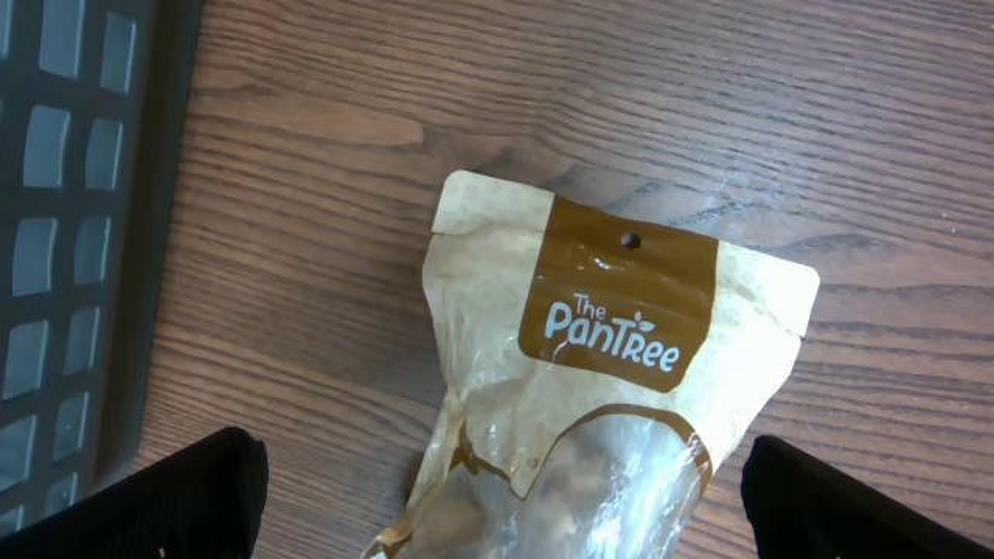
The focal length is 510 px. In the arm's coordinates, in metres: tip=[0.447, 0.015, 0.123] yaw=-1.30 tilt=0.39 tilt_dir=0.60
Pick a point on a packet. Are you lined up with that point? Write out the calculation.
Packet: at (623, 325)
Spot straight below the gripper: (529, 352)
Offset right in the image ≈ 0.034 m
Offset up in the image ≈ 0.009 m
Image right, in the arm's axes = (cos(yaw), sin(yaw)) = (cos(-1.30), sin(-1.30)) = (0.267, -0.964)
Image up, in the arm's axes = (-sin(yaw), cos(yaw)) = (0.964, 0.267)
Move = offset right × image right + offset up × image up = 0.034 × (0.267, -0.964) + 0.009 × (0.964, 0.267) = (0.018, -0.030) m
New position = tip + move = (0.447, 0.015) + (0.018, -0.030) = (0.465, -0.015) m
Length of the move = √(0.018² + (-0.030)²) = 0.035 m
Lined up (within 0.02 m)? 0.035 ≥ 0.02, so no
